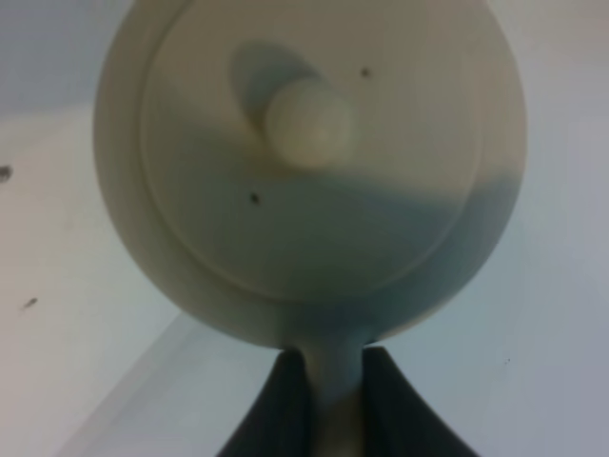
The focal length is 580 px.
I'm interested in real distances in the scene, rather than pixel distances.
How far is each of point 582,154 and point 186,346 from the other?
0.348 metres

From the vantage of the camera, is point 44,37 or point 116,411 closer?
point 44,37

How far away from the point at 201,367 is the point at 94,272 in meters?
0.201

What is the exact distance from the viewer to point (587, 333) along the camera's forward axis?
42.8 cm

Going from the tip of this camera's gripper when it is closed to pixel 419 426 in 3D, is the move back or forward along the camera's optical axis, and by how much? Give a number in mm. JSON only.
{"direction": "back", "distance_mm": 35}

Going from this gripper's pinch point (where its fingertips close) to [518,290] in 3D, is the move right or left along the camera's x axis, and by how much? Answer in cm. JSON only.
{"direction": "right", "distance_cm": 15.0}

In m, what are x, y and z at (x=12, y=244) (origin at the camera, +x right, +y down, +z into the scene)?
(-0.136, 0.007, 0.271)

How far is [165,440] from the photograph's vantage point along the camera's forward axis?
541mm

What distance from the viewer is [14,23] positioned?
19.9cm

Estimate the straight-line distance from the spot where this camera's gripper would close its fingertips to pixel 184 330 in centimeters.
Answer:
40.4

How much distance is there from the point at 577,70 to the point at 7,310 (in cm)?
36.4

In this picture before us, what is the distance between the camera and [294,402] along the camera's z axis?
0.307ft

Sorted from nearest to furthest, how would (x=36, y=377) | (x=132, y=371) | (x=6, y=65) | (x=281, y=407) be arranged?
(x=281, y=407), (x=6, y=65), (x=36, y=377), (x=132, y=371)

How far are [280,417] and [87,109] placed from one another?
20.0cm

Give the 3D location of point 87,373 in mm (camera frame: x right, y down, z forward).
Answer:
(-163, 107, 434)

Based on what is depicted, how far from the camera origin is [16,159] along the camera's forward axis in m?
0.241

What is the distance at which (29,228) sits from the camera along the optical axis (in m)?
0.271

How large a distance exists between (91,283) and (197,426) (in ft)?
0.779

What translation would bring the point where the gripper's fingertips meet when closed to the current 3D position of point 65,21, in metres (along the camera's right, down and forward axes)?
(-0.090, -0.105, 0.093)

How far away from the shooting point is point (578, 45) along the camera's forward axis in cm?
36.6

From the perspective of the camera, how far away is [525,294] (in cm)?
42.2

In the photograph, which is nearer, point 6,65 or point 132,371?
point 6,65

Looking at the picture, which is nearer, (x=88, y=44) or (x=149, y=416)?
(x=88, y=44)

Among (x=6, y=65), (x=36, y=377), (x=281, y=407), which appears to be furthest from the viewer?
(x=36, y=377)

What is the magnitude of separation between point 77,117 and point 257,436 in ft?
0.664

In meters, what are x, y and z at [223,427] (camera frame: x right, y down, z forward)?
(-0.075, 0.179, 0.527)

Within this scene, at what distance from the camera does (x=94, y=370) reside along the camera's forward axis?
44.0 cm
